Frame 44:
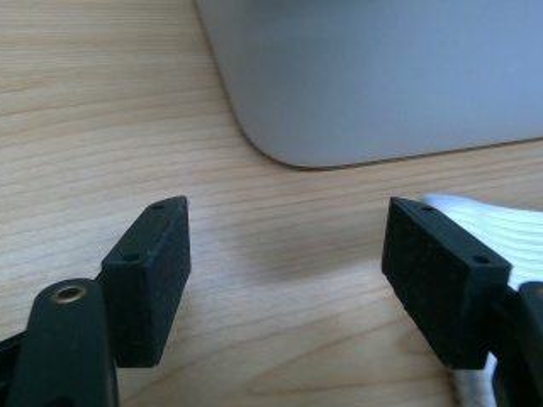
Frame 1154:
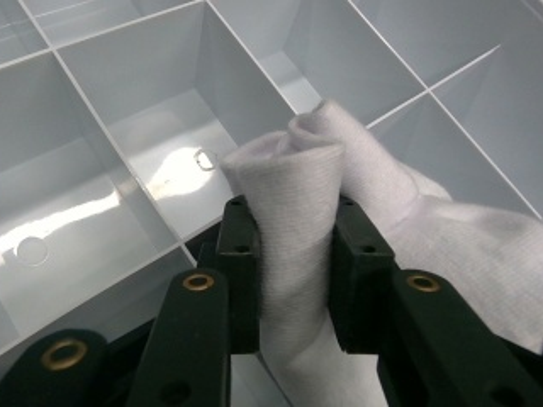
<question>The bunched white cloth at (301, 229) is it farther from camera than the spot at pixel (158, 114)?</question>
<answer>No</answer>
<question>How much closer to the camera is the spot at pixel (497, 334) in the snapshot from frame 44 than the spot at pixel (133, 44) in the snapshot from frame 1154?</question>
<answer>4.6 in</answer>
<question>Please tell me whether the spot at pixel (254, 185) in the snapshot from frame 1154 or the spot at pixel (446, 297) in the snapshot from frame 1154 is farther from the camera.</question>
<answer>The spot at pixel (254, 185) in the snapshot from frame 1154</answer>
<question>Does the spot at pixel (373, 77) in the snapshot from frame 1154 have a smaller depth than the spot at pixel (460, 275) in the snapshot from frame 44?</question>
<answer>No</answer>
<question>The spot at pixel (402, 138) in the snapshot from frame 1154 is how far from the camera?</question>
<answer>10.3 in</answer>
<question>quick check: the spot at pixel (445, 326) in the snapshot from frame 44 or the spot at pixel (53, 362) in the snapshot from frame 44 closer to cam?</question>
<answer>The spot at pixel (53, 362) in the snapshot from frame 44</answer>
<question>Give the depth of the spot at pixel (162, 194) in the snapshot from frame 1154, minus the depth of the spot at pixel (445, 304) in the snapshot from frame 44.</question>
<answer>5.6 in</answer>
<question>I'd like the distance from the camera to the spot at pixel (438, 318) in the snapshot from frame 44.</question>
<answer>3.4 in</answer>
